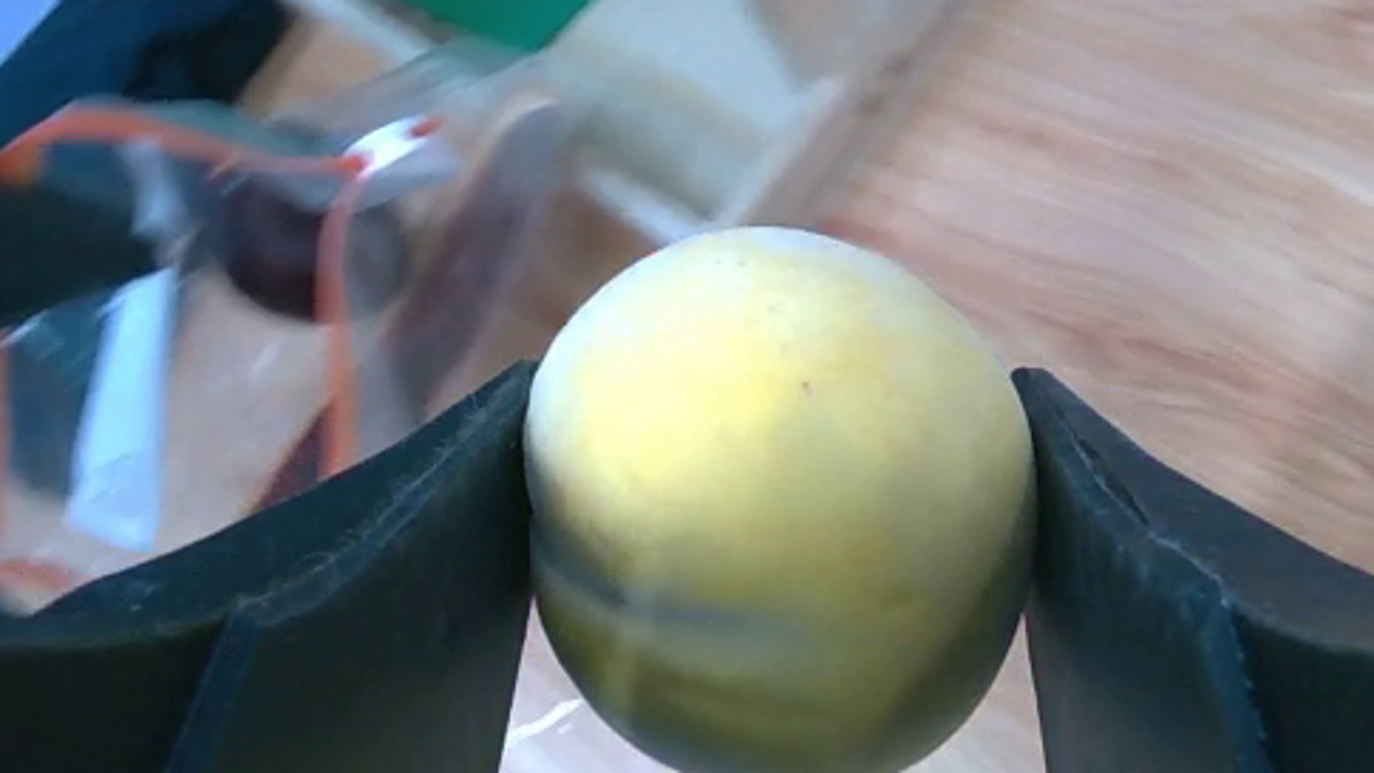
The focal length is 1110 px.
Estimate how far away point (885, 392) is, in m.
0.115
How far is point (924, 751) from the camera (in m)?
0.121
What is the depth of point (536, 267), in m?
0.557
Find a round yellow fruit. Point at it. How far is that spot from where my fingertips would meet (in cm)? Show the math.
Where the fingertips would meet: pixel (782, 395), depth ≈ 14.9 cm
Round yellow fruit: pixel (777, 443), depth ≈ 11.1 cm
Ahead = object depth - fingertip depth = 11.1 - 14.9 = -3.8 cm
Right of the fingertips ≈ 0.1 cm
Down from the fingertips ≈ 0.0 cm
Distance = √(ahead² + right² + down²) = √((-3.8)² + 0.1² + 0.0²) = 3.8 cm
